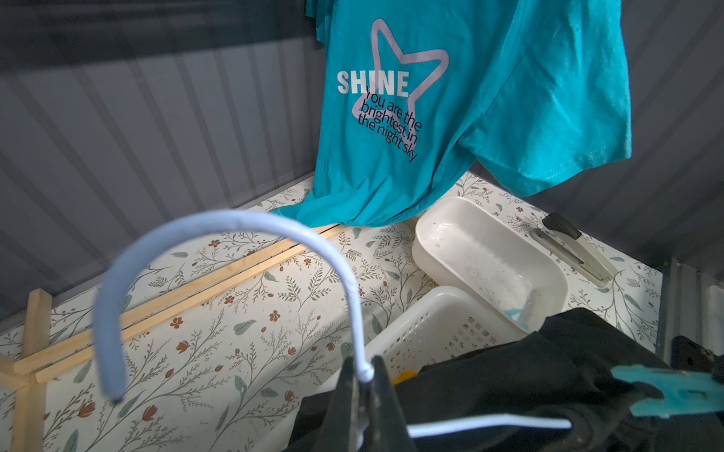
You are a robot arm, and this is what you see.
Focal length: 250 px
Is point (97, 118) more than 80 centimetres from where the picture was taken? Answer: nope
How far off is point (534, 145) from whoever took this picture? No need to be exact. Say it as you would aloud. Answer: twenty-seven centimetres
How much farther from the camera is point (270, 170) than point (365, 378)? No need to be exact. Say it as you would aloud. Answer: fifty-one centimetres
